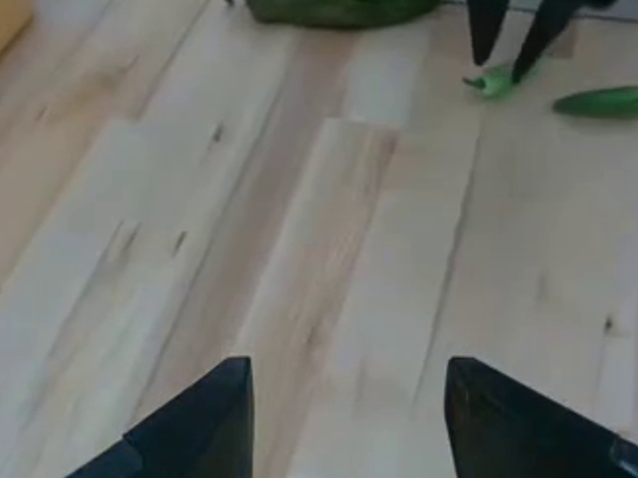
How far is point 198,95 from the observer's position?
400 millimetres

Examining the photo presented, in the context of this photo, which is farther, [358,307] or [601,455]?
[358,307]

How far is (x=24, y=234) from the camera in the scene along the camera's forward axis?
34.5cm

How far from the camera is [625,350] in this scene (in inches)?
11.42

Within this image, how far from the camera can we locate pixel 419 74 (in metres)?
0.399

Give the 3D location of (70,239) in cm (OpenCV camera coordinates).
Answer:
(-13.5, 0.1, 34.2)

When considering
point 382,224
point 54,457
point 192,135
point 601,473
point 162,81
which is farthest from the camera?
point 162,81

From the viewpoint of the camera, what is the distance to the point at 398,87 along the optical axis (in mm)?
393

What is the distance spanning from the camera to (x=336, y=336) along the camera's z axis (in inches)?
11.86

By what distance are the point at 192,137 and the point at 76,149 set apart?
2.78 inches

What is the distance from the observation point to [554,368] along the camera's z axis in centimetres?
28.7

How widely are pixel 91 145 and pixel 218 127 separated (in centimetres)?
7.6

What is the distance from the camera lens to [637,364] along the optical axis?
286 mm

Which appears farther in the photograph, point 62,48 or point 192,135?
point 62,48

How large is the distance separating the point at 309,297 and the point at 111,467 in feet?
0.817

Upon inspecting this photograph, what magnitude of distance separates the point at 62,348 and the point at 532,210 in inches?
9.73

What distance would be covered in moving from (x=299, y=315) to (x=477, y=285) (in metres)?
0.087

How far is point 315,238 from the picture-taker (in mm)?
334

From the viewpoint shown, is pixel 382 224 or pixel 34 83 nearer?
pixel 382 224

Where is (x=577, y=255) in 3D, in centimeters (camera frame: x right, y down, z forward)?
(12.7, 0.9, 32.0)

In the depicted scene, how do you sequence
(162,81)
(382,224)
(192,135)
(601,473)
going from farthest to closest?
(162,81) → (192,135) → (382,224) → (601,473)

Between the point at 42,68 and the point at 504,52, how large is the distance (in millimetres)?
297

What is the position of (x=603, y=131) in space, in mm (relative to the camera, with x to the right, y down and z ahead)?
(157, -59, 365)
